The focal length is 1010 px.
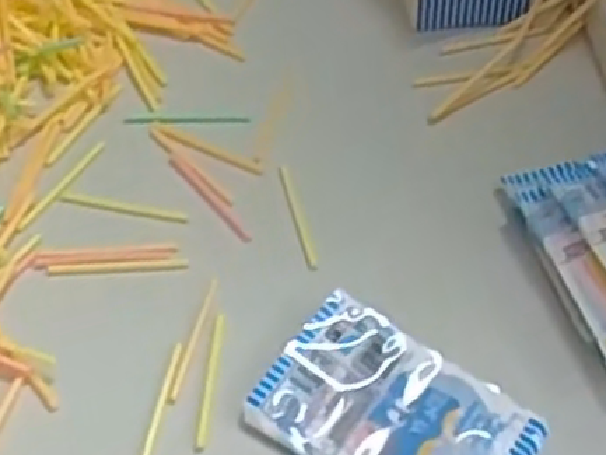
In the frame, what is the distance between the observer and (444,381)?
16.65 inches

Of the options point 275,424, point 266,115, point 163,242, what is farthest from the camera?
point 266,115

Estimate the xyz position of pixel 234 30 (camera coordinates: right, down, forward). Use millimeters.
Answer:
(-38, -110, 563)

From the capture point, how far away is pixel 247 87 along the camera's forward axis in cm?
53.9

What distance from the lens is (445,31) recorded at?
562mm

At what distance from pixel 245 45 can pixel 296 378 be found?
215 millimetres

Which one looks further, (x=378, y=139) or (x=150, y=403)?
(x=378, y=139)

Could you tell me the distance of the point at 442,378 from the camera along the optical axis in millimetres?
424

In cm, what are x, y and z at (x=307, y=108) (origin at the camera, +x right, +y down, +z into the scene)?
(0.2, -6.2, 52.9)

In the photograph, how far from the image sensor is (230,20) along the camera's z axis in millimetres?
562

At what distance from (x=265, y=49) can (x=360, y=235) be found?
13.9cm

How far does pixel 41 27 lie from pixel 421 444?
1.001ft

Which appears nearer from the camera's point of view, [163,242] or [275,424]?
[275,424]

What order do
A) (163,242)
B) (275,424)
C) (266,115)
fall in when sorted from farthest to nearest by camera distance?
(266,115)
(163,242)
(275,424)

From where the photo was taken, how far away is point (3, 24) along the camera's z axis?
526 mm

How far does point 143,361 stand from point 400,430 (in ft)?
0.37

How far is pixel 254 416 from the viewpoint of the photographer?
0.41 meters

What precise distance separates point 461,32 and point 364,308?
0.19 m

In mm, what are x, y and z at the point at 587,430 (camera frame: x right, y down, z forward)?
(118, 84, 422)

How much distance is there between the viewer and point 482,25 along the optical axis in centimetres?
56.0

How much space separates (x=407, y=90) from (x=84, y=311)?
20.6cm

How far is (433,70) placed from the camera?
0.54 m

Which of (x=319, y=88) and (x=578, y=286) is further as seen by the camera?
(x=319, y=88)
